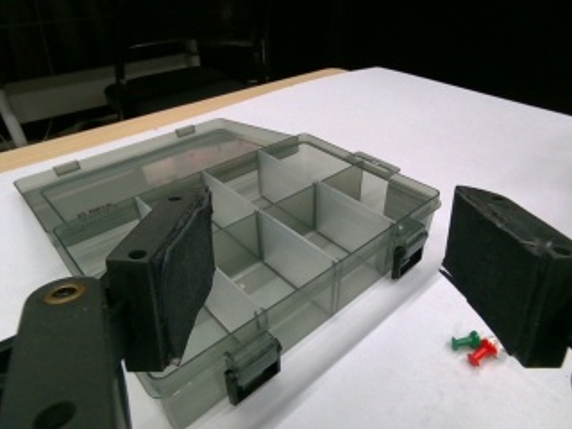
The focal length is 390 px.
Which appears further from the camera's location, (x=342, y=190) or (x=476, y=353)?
(x=342, y=190)

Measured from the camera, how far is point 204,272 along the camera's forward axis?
3.92 inches

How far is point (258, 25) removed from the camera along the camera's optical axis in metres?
1.229

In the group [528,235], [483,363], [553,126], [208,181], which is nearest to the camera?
[528,235]

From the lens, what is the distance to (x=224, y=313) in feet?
0.659

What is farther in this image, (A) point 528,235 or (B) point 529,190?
(B) point 529,190

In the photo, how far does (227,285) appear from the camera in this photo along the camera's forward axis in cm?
18.1

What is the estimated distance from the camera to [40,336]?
0.204ft

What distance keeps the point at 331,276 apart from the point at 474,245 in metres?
0.107

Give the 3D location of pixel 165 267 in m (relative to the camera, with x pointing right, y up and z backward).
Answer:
(-0.023, -0.010, -0.075)

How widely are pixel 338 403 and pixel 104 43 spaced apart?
1.565 m

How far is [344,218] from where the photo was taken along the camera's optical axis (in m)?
0.249

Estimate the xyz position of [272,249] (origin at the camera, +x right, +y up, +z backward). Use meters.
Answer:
(-0.008, -0.021, -0.237)

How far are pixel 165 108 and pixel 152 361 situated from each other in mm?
1103

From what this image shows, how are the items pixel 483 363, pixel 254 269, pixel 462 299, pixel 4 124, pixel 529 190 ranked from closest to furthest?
pixel 483 363, pixel 462 299, pixel 254 269, pixel 529 190, pixel 4 124

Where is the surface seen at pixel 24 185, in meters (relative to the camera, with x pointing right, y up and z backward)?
(-0.213, 0.024, -0.324)

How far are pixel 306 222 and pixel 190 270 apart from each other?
0.183 metres

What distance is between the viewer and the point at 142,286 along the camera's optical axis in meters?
0.072

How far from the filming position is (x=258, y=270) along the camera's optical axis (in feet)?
0.805

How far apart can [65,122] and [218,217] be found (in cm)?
185.6

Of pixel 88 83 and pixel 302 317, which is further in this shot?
pixel 88 83

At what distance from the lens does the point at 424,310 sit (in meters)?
0.215

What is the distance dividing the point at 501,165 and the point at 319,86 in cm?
28.5
